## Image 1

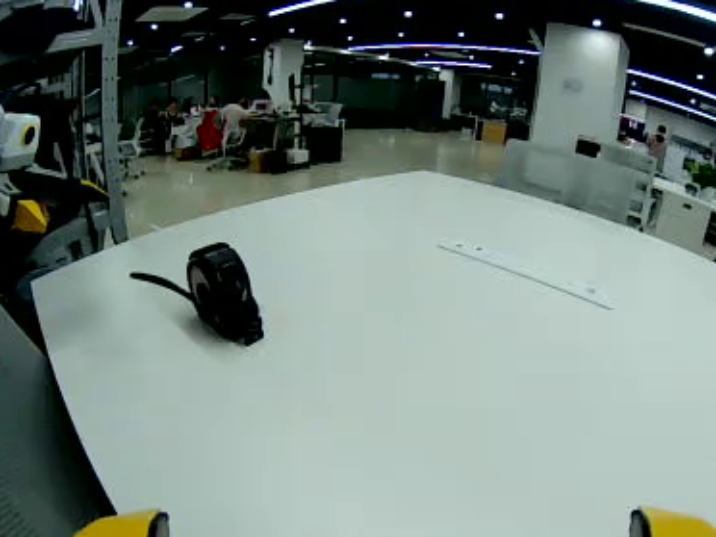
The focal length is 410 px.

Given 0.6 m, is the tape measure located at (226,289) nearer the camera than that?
yes

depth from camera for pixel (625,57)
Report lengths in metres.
It's about 4.59 m away.

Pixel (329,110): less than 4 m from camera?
no

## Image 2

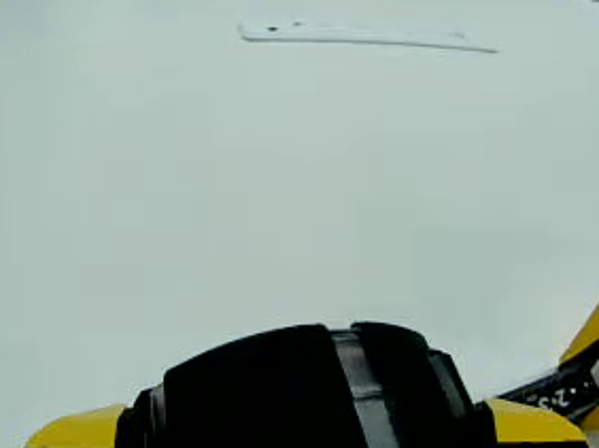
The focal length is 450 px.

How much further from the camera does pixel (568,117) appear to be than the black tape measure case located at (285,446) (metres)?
0.29 m behind.

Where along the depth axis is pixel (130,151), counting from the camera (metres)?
Roughly 0.26 m.

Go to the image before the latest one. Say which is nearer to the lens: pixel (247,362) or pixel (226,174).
The nearer one is pixel (247,362).

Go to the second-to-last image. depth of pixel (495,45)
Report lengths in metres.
I'd say 5.53 m.

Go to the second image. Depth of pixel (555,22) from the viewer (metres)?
I'd say 0.66 m.

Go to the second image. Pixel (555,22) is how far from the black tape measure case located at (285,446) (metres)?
About 0.85 m.

